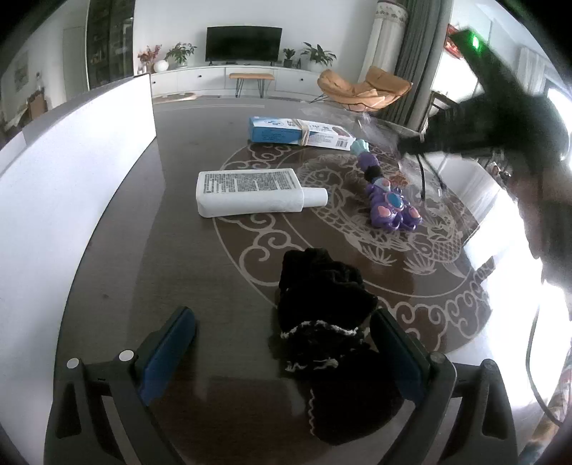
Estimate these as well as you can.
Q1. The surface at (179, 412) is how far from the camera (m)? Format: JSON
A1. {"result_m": 0.081}

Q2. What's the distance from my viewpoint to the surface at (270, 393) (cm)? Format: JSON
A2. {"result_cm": 9.5}

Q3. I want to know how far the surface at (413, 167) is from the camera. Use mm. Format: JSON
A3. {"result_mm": 287}

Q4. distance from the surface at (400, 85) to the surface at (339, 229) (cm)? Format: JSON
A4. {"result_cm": 237.6}

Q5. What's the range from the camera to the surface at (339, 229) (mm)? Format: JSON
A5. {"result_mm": 175}

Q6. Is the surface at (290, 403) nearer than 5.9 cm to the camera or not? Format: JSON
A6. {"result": false}

